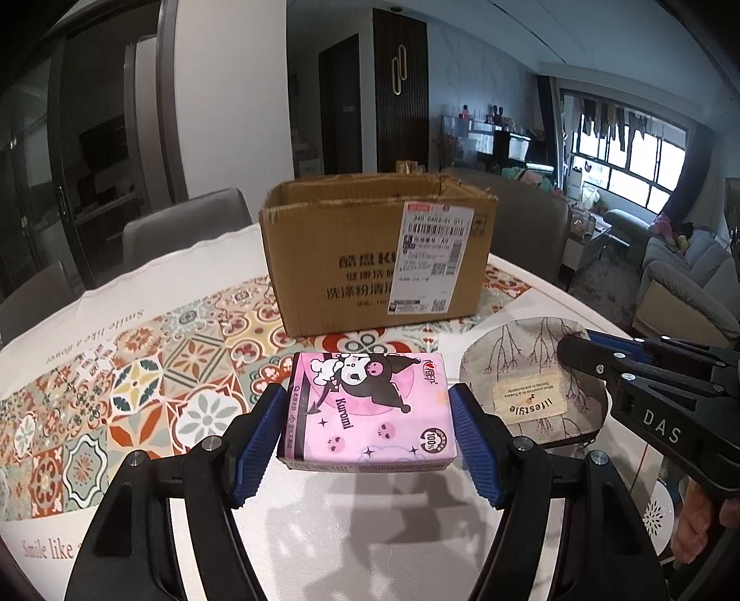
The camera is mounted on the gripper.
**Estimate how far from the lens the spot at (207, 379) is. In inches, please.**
10.2 inches

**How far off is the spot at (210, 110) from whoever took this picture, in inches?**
36.4 inches

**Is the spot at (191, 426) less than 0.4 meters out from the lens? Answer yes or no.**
Yes

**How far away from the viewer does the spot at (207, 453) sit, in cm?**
6.9 centimeters

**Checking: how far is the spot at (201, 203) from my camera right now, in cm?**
58.6 centimeters

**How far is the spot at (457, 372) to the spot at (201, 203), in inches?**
26.9 inches

